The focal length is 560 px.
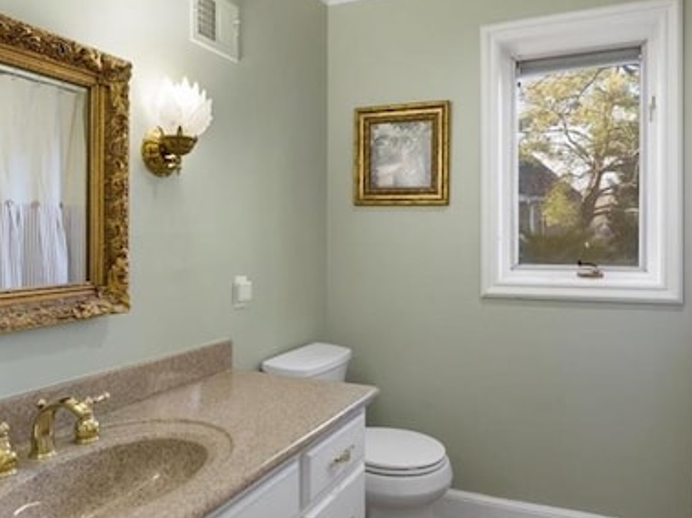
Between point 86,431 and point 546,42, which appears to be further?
point 546,42

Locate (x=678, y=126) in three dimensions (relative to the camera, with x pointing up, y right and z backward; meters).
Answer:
(0.49, 1.24, -2.04)

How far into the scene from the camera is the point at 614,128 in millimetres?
2319

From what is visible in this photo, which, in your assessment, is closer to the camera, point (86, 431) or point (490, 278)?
point (86, 431)

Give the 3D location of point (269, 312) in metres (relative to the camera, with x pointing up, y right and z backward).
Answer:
(-0.21, -0.30, -2.19)

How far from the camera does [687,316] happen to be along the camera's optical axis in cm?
205

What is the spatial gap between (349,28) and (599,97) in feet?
3.79

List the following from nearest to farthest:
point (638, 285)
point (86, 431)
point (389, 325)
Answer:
1. point (86, 431)
2. point (638, 285)
3. point (389, 325)

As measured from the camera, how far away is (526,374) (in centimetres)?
230

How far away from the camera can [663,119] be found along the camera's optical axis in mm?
2097

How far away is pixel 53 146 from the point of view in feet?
4.53

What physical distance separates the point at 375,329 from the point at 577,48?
4.90 ft

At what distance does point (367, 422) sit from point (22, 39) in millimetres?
2015

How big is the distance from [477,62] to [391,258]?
0.92m

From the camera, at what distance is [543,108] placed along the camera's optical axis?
2439 millimetres

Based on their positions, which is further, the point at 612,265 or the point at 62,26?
the point at 612,265

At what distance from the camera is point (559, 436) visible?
7.40ft

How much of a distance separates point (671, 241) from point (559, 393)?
732 millimetres

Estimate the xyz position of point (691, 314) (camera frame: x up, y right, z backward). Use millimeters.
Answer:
(-209, 1295, -2044)

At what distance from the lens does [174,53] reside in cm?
171

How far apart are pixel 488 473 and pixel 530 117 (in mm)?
1573

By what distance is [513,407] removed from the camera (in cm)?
233

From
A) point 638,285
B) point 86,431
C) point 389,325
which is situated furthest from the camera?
point 389,325
